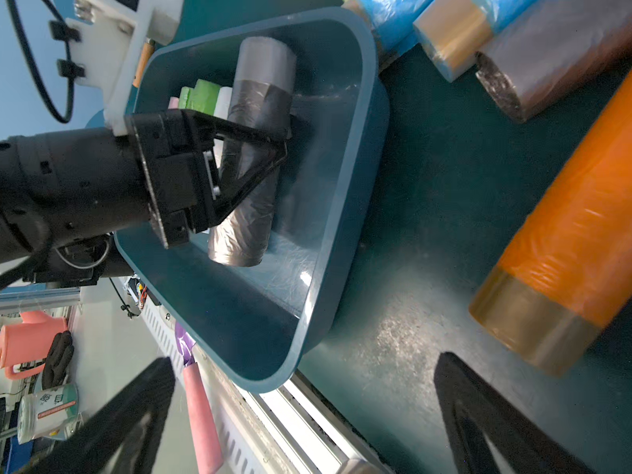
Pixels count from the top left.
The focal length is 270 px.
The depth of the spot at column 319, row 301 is 16 cm.
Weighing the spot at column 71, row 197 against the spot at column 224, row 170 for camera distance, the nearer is the spot at column 71, row 197.
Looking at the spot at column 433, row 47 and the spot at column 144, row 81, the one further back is the spot at column 144, row 81.
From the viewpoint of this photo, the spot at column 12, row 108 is 44 cm away.
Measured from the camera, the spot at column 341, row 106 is 24 cm away.
